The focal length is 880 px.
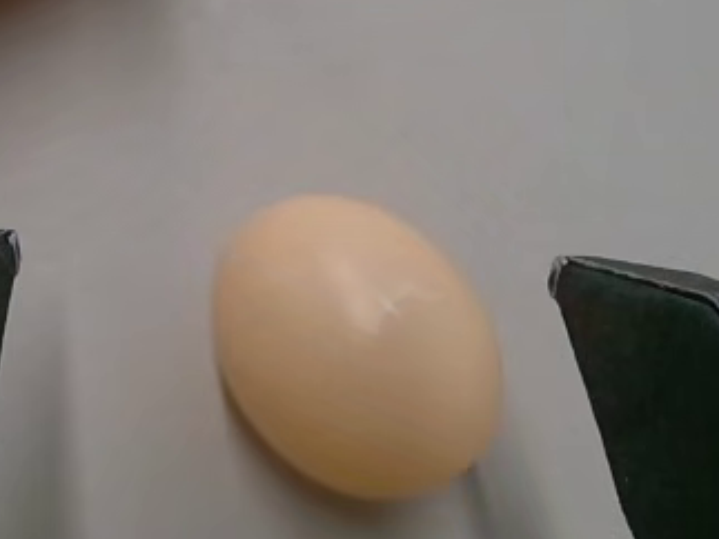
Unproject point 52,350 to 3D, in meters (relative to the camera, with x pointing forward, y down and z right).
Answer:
(0.132, 0.013, -0.047)

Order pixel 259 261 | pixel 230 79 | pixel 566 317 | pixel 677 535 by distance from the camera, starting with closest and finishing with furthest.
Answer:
pixel 677 535 < pixel 566 317 < pixel 259 261 < pixel 230 79

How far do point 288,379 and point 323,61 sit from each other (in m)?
0.079

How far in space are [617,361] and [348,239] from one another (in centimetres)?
4.5

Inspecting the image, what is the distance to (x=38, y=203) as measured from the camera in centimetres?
14.3

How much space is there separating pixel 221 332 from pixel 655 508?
0.220 ft

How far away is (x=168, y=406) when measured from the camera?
135 millimetres

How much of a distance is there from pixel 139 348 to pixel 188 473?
21 millimetres

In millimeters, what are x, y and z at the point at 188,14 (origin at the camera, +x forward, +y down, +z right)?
(172, -51, -34)

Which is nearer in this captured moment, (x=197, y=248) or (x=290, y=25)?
(x=197, y=248)

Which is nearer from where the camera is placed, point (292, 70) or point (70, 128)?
point (70, 128)

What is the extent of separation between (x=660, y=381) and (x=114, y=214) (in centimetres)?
9.3

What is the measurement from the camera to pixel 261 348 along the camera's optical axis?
0.128 m

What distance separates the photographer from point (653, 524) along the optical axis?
0.294 ft

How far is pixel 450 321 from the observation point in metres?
0.124

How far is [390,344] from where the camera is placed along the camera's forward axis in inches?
4.79

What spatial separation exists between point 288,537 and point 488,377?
3.8 centimetres

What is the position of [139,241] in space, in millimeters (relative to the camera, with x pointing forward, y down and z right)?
(146, -5, -37)

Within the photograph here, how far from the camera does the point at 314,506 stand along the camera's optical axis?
136mm

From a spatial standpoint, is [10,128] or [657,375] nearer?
[657,375]

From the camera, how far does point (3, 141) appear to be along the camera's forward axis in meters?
0.146

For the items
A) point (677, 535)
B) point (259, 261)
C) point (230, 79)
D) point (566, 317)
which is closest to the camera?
point (677, 535)

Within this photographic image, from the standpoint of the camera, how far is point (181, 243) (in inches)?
5.84
